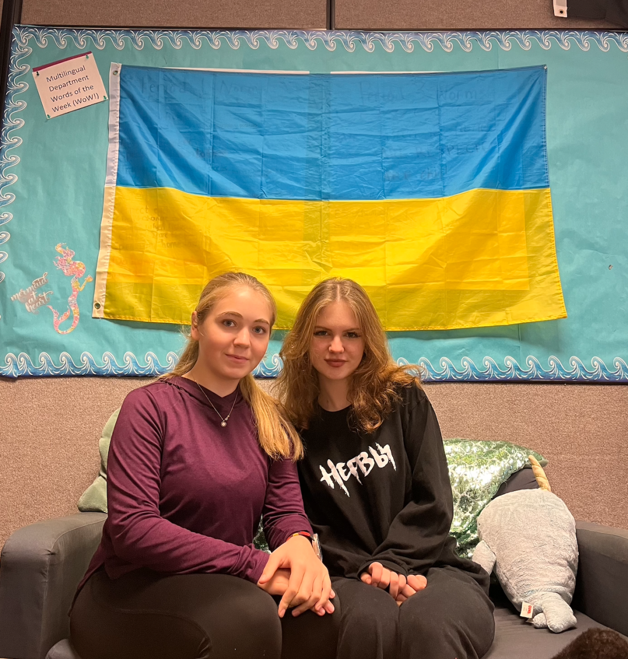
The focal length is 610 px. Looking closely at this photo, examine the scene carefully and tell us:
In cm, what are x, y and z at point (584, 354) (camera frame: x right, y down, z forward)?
(94, 9, 212)

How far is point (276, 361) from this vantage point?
2.11 meters

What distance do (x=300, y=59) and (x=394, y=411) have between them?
1.46 meters

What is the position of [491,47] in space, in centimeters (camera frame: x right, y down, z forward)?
(66, -105, 227)

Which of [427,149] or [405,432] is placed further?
[427,149]

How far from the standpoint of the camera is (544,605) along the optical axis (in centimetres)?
137

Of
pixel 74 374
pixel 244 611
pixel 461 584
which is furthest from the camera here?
pixel 74 374

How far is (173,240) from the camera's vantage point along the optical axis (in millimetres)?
2131

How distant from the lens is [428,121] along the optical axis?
2.21m

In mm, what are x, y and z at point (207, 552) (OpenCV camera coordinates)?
(-192, 403, 1103)

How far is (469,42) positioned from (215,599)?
2107 millimetres

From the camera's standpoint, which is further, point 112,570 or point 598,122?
point 598,122

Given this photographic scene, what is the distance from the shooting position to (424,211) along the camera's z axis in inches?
84.7

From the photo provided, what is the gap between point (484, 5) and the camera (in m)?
2.36

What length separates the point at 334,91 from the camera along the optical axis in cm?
223

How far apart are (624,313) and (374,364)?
116 centimetres

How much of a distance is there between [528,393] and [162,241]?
138 cm

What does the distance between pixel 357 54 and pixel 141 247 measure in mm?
1076

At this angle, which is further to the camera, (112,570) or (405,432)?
(405,432)

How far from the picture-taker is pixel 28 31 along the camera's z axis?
7.48ft

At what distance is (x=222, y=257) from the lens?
2.12 m

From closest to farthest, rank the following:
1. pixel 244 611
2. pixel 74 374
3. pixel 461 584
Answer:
1. pixel 244 611
2. pixel 461 584
3. pixel 74 374

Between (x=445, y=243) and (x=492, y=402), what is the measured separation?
1.89 feet
